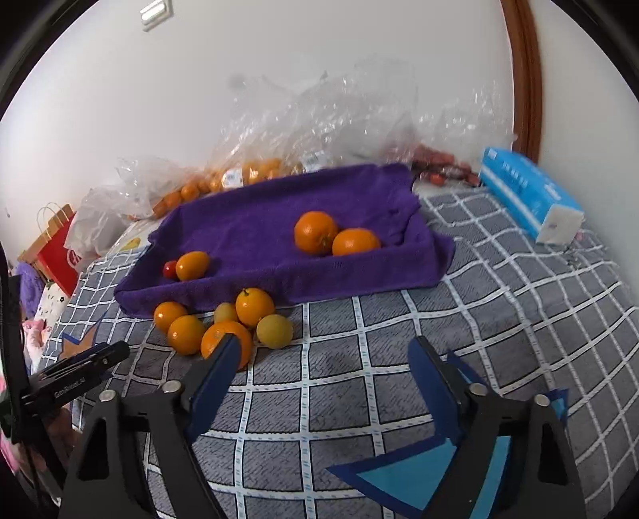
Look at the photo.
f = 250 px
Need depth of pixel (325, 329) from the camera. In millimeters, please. Close to 187 millimeters.
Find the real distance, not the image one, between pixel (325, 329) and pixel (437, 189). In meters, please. Roughly 0.276 meters in a straight line.
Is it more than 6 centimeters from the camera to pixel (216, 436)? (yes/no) Yes.
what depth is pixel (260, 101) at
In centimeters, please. Pixel (260, 101) sits about 35.1 centimeters away.
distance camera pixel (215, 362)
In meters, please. It's 0.081 meters away.
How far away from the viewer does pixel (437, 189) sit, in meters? Estimated at 0.325 meters.
